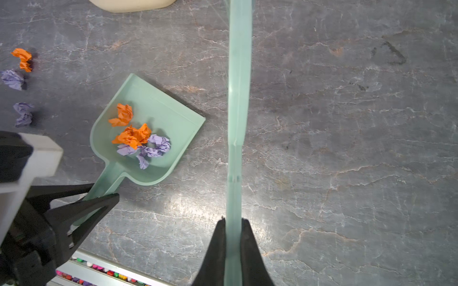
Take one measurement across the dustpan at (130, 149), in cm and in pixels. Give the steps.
Physical size ≈ 13.4 cm
Edges: (93, 125), (168, 174)
Size in the image = √((168 - 93)² + (174 - 125)²) = 90 px
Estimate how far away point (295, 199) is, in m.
0.25
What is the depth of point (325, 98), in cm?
25.2
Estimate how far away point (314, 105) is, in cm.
25.3
